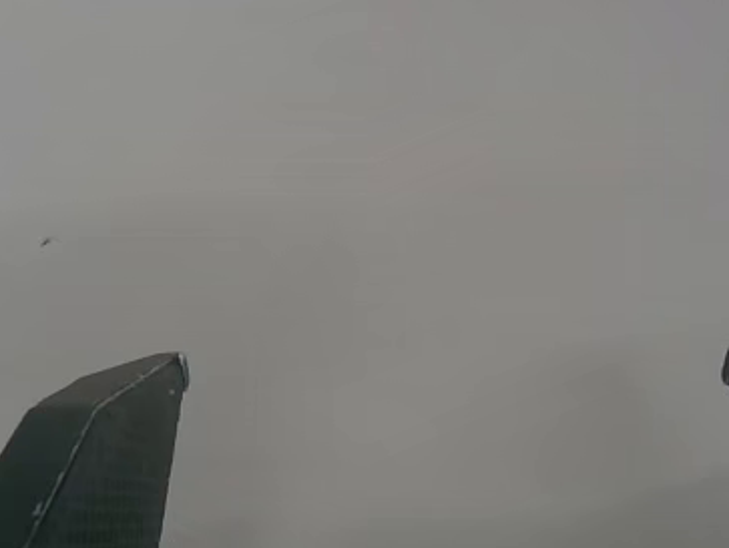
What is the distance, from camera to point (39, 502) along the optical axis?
2.41 inches

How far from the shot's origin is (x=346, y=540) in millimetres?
104

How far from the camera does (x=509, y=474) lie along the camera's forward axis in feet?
0.349

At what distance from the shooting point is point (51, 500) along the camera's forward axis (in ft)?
0.203

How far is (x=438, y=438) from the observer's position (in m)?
0.112

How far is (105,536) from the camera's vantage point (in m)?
0.070

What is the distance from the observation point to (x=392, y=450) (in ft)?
0.366

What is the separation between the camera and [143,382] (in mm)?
84

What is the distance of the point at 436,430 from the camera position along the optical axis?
11.3 cm
